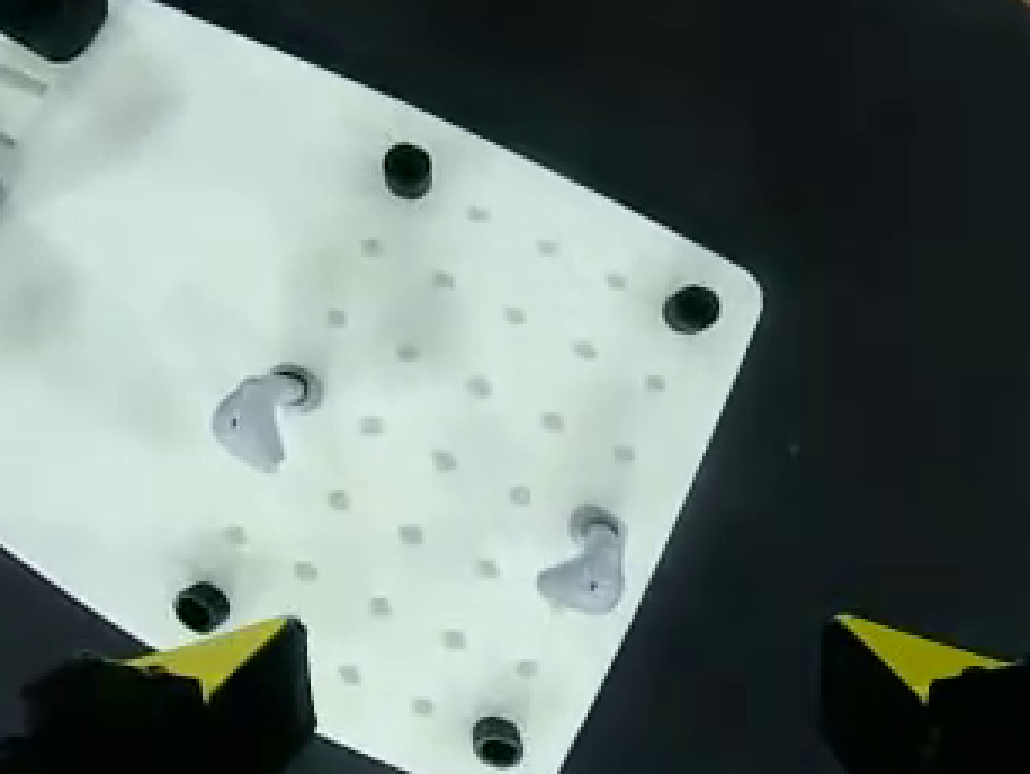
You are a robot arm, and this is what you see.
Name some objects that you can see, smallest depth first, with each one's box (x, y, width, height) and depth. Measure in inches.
- gray plastic knob: [213, 365, 108, 108]; 5.2 in
- gray plastic knob: [537, 507, 88, 108]; 5.6 in

